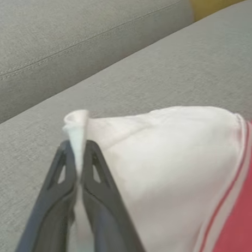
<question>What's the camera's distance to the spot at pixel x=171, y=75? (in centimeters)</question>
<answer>31.2 cm</answer>
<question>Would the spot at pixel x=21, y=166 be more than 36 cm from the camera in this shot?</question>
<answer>No</answer>
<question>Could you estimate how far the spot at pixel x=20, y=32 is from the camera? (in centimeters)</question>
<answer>39.4 cm</answer>
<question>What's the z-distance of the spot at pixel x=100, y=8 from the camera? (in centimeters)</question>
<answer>47.7 cm</answer>
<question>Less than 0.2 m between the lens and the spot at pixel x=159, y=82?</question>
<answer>No</answer>
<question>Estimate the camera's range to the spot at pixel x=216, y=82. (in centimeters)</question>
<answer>30.3 cm</answer>
